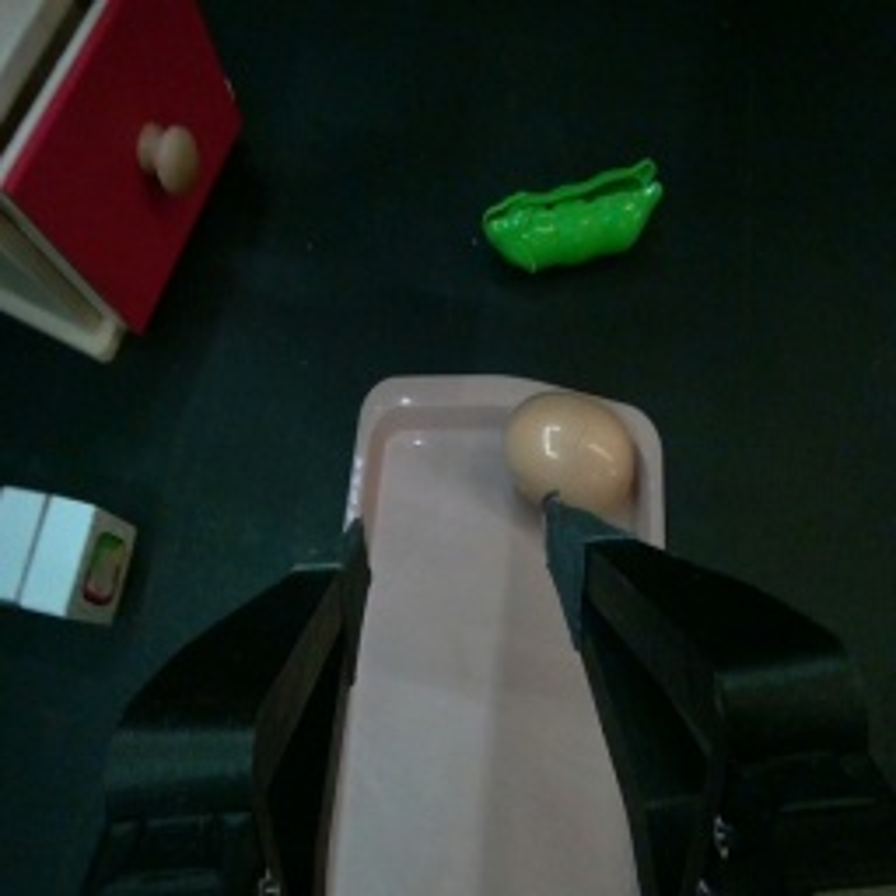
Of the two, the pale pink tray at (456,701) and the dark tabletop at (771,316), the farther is the dark tabletop.
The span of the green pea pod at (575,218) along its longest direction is 8.9 centimetres.
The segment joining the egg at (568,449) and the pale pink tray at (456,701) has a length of 10.0 centimetres.
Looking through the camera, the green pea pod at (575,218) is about 28.8 centimetres away.
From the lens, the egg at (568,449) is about 24.2 centimetres away.
